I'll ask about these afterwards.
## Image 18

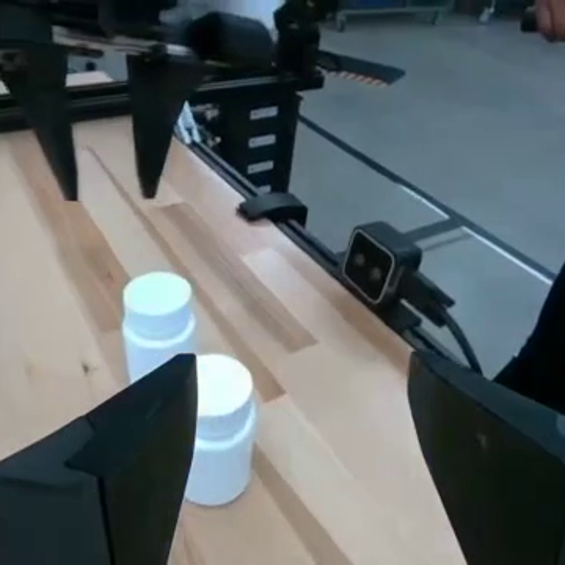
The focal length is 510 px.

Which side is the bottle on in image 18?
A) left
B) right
A

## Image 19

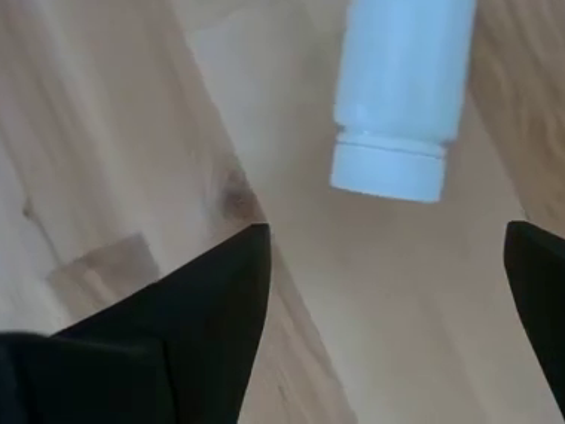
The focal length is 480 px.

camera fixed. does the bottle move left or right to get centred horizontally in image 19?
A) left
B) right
A

